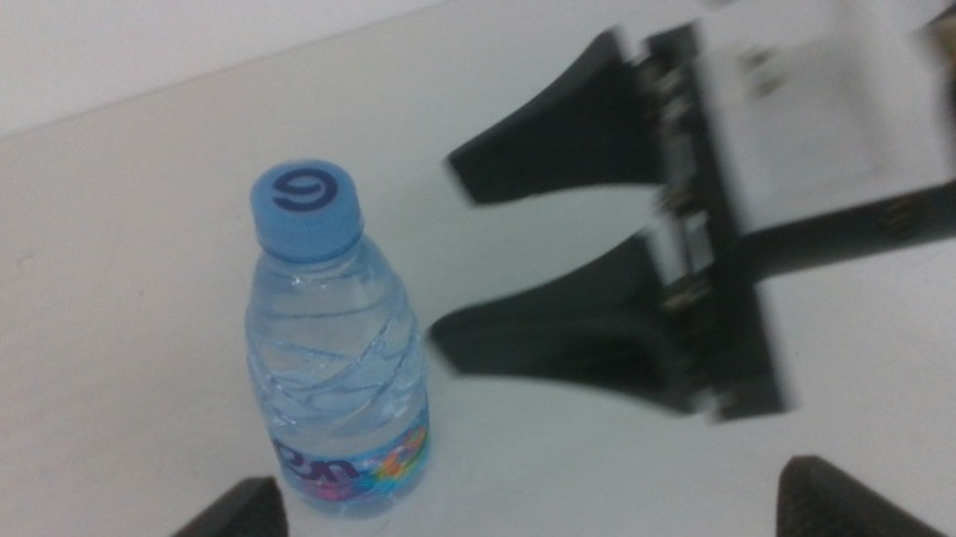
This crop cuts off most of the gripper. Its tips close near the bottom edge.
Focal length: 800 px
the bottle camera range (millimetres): 269
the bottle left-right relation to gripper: left
